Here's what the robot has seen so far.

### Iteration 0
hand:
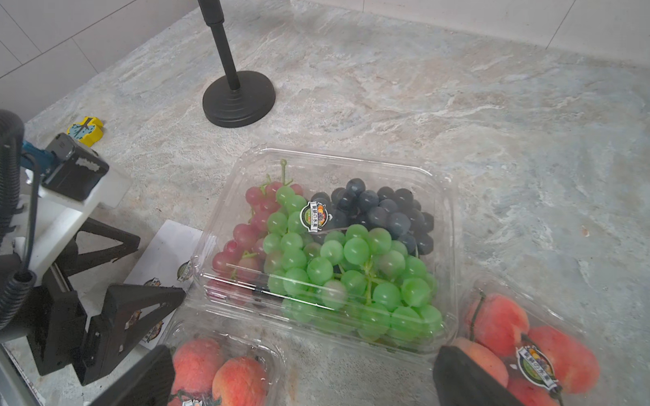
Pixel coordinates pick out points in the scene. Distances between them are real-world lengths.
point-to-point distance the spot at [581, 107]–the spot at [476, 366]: 459 mm.

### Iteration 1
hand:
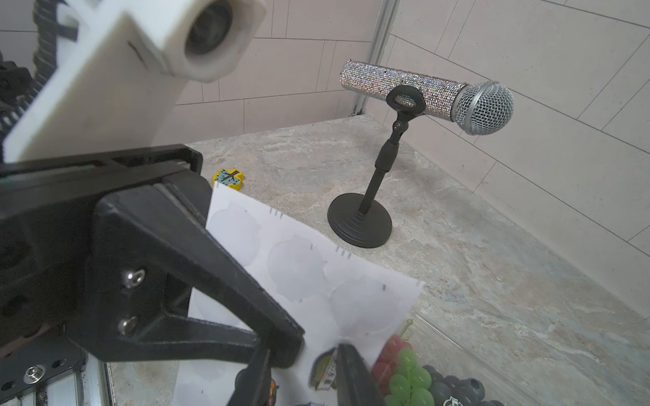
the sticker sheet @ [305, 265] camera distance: 89 mm.
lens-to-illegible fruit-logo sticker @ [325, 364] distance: 93 mm.
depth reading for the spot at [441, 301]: 417 mm.
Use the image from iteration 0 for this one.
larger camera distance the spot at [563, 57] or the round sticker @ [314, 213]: The spot at [563, 57].
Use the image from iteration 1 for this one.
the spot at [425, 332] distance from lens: 376 mm.
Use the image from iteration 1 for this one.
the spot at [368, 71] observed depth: 385 mm.
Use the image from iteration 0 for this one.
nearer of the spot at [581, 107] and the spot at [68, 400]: The spot at [68, 400].
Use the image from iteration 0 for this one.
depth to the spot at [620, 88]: 409 mm.
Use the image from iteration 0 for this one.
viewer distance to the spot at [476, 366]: 80 mm.
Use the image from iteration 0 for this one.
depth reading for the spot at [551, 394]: 197 mm.
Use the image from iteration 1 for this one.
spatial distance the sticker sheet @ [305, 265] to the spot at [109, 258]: 63 mm.
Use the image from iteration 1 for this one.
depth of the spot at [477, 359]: 367 mm.
